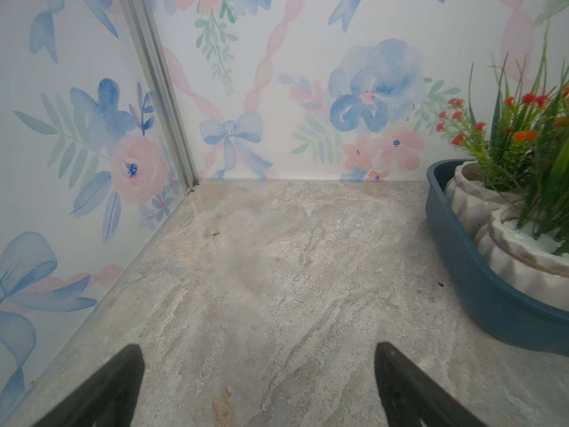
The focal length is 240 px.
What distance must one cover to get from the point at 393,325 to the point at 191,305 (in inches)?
9.10

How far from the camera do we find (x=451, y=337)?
0.253 metres

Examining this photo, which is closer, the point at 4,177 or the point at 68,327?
the point at 4,177

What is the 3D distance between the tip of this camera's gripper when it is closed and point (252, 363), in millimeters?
168

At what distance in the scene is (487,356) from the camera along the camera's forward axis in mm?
239

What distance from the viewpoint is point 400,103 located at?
1.467ft

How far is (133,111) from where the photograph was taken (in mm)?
409

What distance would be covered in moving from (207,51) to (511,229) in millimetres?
502

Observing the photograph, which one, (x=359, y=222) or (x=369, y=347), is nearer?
(x=369, y=347)

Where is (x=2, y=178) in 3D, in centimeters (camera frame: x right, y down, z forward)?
(-30.6, -3.6, 22.7)

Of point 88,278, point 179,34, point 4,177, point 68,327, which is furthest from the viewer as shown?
point 179,34

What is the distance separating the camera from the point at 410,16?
1.261ft

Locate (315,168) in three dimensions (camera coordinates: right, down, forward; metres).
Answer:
(0.065, -0.090, 0.529)

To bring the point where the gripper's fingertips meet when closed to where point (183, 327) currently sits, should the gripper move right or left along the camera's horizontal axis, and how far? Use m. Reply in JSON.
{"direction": "left", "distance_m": 0.108}

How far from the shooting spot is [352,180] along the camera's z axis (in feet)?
1.697

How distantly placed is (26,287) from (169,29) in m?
0.443

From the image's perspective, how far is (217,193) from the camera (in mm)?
486

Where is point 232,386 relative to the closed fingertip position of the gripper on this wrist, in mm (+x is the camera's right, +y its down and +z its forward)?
(-39, 101, 126)

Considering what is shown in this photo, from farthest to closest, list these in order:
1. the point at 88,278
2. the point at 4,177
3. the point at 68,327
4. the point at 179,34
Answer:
the point at 179,34
the point at 88,278
the point at 68,327
the point at 4,177

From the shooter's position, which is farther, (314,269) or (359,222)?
(359,222)

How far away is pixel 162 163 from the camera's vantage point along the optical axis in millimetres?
491

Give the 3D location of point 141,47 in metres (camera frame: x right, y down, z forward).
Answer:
(-0.260, -0.280, 0.409)

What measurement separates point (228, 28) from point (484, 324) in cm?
51.9

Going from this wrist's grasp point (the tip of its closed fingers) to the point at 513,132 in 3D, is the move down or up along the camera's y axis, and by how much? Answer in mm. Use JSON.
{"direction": "up", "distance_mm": 130}

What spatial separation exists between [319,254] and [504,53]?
393 millimetres

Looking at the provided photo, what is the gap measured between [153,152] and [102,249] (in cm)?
20.4

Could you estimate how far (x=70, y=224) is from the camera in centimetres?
30.3
